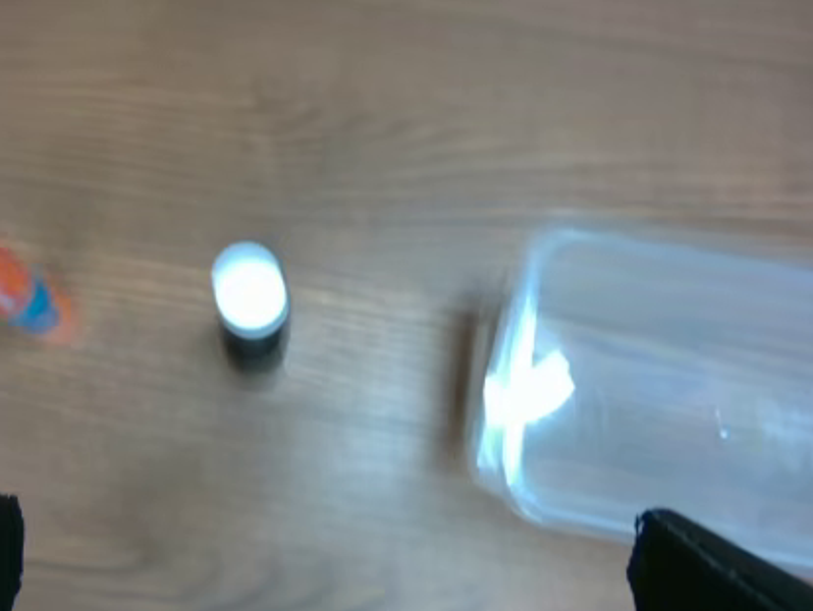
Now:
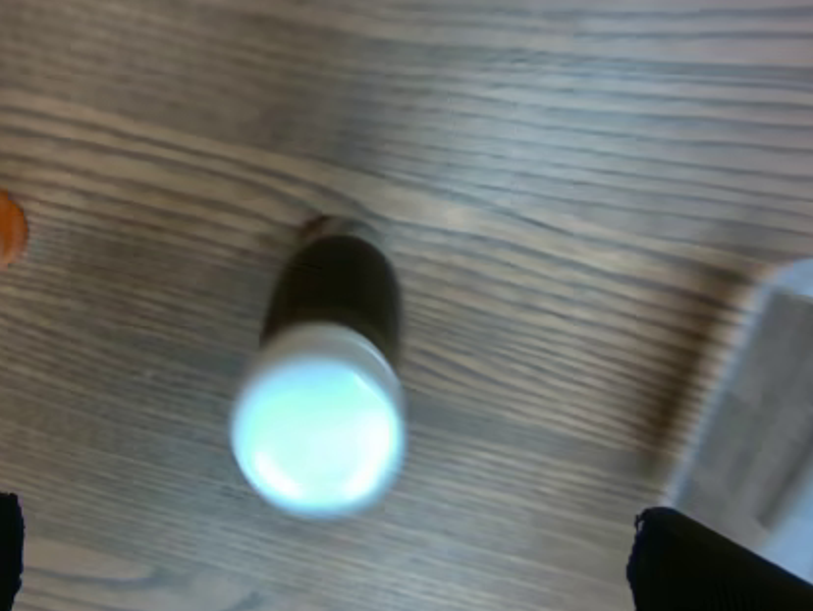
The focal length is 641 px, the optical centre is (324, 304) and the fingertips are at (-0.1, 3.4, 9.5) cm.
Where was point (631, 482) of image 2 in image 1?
[444, 447]
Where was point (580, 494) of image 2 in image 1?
[418, 458]
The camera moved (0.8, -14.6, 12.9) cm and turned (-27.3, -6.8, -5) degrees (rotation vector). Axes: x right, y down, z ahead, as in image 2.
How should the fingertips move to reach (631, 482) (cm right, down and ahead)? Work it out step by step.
In image 1: (444, 447)
Lens distortion: small
Corrected for the turn = (444, 447) rotated by (27.3, 6.8, 5) degrees = (527, 149)
Shift in y = 149 - 482 = -333 px
Pixels from centre = 149 - 304 = -155 px
Depth = (focal length * move down - pixels from centre * move ahead) / shift = (641 * (-14.6) - (-155) * 12.9) / (-333) = (-9358.6 - (-1999.5)) / (-333) = -7359.1 / (-333) = 22.1 cm
Right of the camera = (x - centre x) * depth / focal length = (631 - 324) * 22.1 / 641 = 10.6 cm
Down from the camera = (y - centre y) * depth / focal length = (482 - 304) * 22.1 / 641 = 6.1 cm
Offset = (right, down, depth) - fingertips = (10.6, 6.1, 22.1) - (-0.1, 3.4, 9.5) = (10.7, 2.7, 12.6) cm
Between the fingers? no
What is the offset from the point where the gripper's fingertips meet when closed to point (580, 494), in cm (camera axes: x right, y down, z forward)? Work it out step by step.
In image 1: (418, 458)
Lens distortion: small
Corrected for the turn = (418, 458) rotated by (27.3, 6.8, 5) degrees = (498, 158)
Shift in y = 158 - 494 = -336 px
Pixels from centre = 158 - 304 = -146 px
Depth = (focal length * move down - pixels from centre * move ahead) / shift = (641 * (-14.6) - (-146) * 12.9) / (-336) = (-9358.6 - (-1883.4)) / (-336) = -7475.2 / (-336) = 22.2 cm
Right of the camera = (x - centre x) * depth / focal length = (580 - 324) * 22.2 / 641 = 8.9 cm
Down from the camera = (y - centre y) * depth / focal length = (494 - 304) * 22.2 / 641 = 6.6 cm
Offset = (right, down, depth) - fingertips = (8.9, 6.6, 22.2) - (-0.1, 3.4, 9.5) = (9.0, 3.2, 12.7) cm
Between the fingers? no
